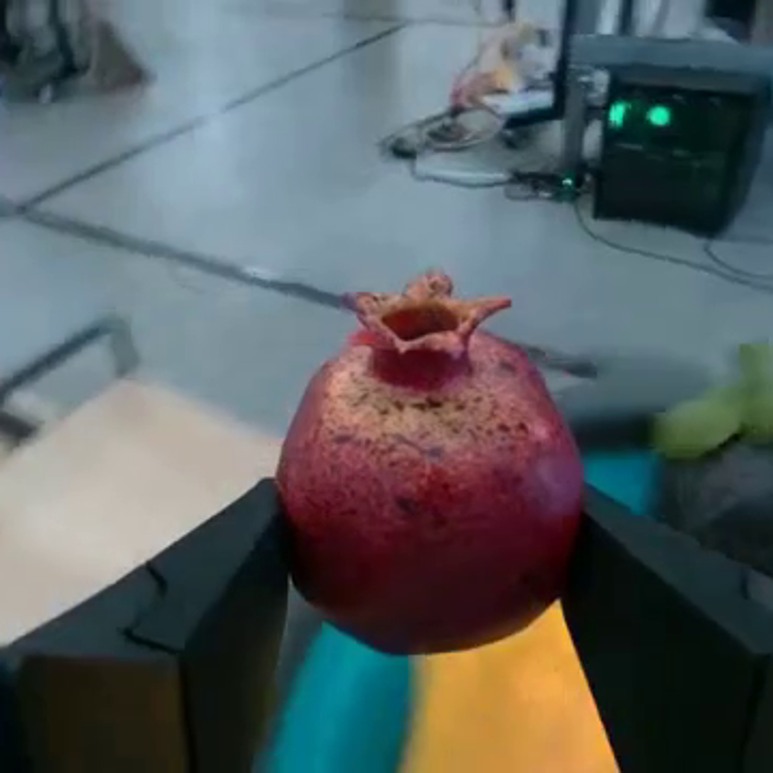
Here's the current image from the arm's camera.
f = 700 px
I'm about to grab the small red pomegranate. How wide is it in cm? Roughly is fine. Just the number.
4

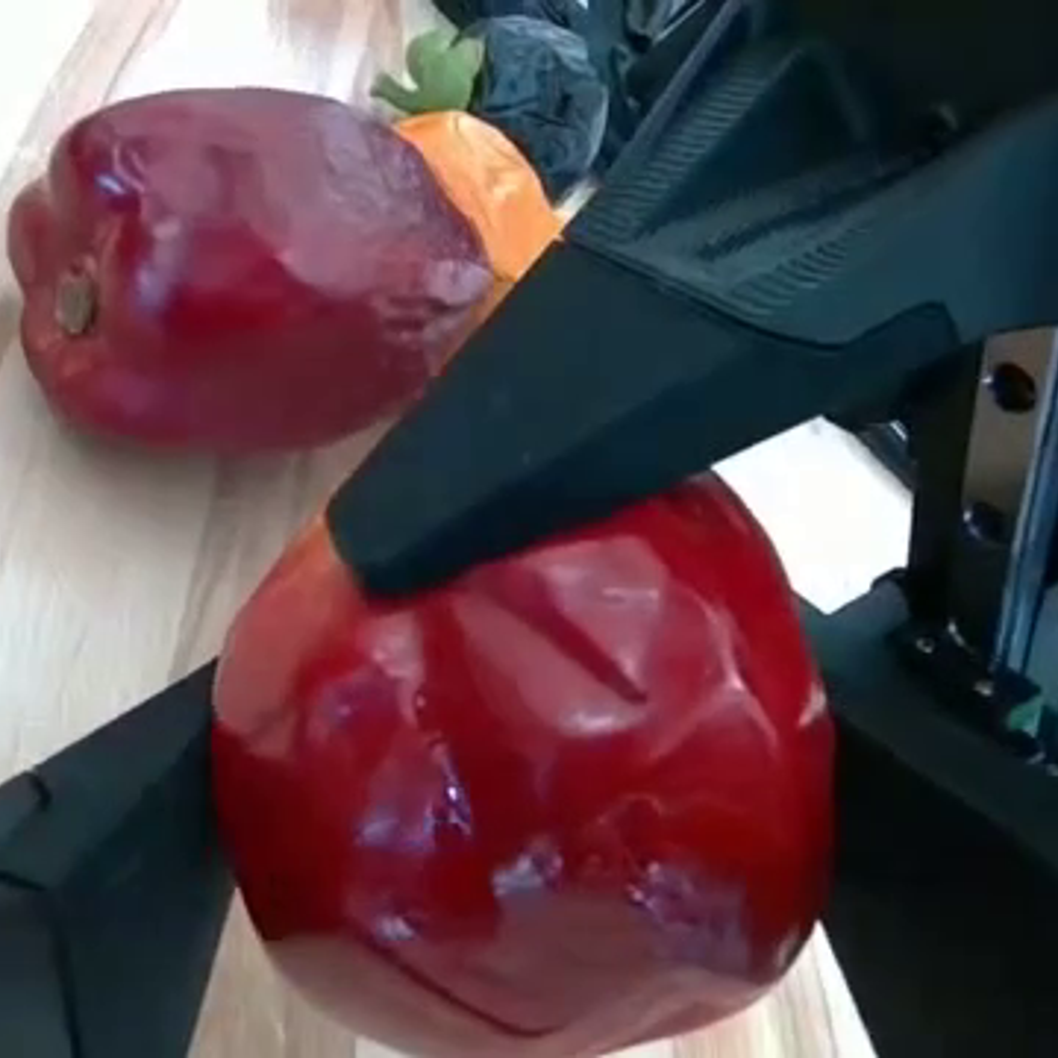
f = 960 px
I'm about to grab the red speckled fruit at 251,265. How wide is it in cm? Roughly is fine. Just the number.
8

